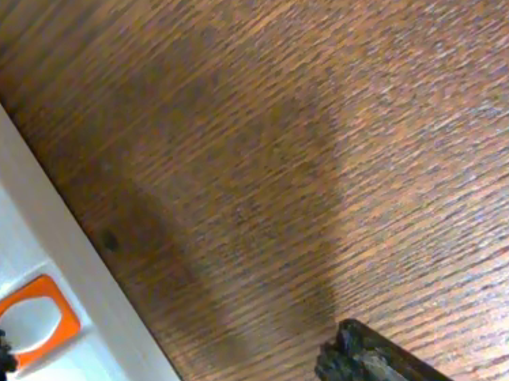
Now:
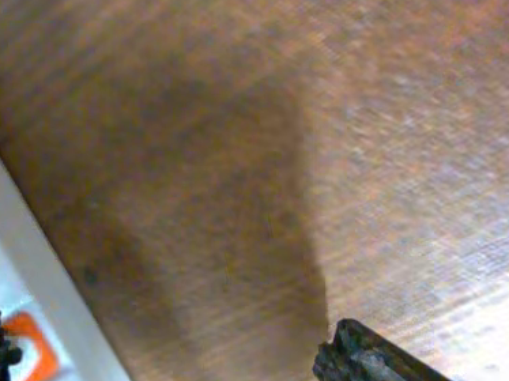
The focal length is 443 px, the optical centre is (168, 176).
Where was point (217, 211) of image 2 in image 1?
[234, 166]
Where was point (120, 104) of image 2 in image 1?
[129, 60]
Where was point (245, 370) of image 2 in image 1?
[271, 330]
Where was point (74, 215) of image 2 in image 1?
[90, 179]
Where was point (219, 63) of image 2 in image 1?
[230, 8]
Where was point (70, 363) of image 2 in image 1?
[91, 324]
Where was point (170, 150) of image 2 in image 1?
[183, 104]
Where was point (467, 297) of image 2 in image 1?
out of view
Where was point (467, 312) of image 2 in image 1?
out of view
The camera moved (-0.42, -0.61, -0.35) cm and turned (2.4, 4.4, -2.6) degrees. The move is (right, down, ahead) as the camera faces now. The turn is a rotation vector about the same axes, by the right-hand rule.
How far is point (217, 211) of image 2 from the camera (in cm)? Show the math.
Match in image 1: (234, 166)
Lens distortion: small
Corrected for the turn = (234, 166) rotated by (-2.4, -4.4, 2.6) degrees = (200, 187)
Disparity in y = 187 − 211 = -24 px
Pixels from centre = 187 − 176 = 11 px
Depth = (focal length × move down − pixels from centre × move ahead) / disparity = (443 × (-0.61) − 11 × (-0.35)) / (-24) = (-270.23 − (-3.85)) / (-24) = -266.38 / (-24) = 11.1 cm
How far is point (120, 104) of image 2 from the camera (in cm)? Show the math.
Match in image 1: (129, 60)
Lens distortion: small
Corrected for the turn = (129, 60) rotated by (-2.4, -4.4, 2.6) degrees = (100, 76)
Disparity in y = 76 − 104 = -28 px
Pixels from centre = 76 − 176 = -100 px
Depth = (focal length × move down − pixels from centre × move ahead) / disparity = (443 × (-0.61) − (-100) × (-0.35)) / (-28) = (-270.23 − 35) / (-28) = -305.23 / (-28) = 10.9 cm
